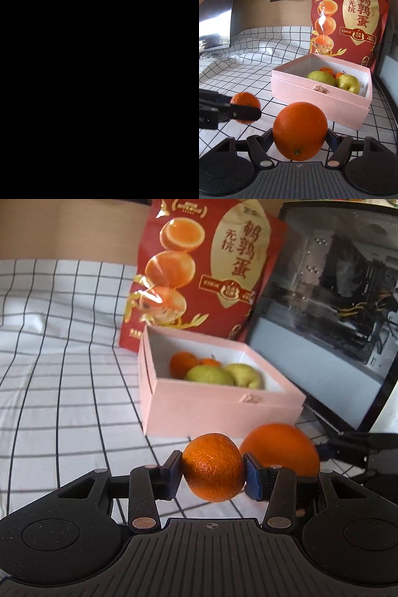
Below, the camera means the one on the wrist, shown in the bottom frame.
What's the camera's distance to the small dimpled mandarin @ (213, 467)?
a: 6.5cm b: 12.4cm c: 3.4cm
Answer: b
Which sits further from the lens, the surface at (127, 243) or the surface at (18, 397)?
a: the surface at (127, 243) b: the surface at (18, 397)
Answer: a
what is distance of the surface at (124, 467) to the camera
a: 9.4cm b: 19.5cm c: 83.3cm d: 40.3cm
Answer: b
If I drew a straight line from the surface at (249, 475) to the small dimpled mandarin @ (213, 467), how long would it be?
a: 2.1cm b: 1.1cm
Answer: a
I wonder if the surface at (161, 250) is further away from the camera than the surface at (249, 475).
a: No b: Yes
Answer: b
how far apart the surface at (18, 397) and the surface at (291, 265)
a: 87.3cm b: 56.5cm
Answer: b
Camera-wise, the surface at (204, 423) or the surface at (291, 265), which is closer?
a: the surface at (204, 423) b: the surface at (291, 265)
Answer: a
